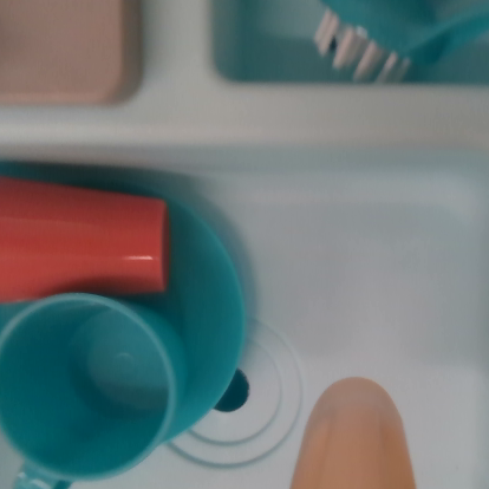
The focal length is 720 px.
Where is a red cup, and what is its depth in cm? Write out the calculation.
Location: (71, 240)
Endpoints: (70, 186), (70, 291)
Apparent span = 291 − 186 = 105 px
True span ≈ 3.3 cm
Distance = focal length × true span ÷ apparent span = 720 × 3.3 ÷ 105 = 22.6 cm
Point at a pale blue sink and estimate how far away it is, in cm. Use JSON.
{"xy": [444, 286], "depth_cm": 26.3}
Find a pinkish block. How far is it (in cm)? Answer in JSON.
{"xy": [47, 44], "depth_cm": 18.1}
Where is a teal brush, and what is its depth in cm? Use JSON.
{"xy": [444, 32], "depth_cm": 19.6}
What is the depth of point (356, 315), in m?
0.265
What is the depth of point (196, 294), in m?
0.256
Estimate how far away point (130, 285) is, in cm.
23.3
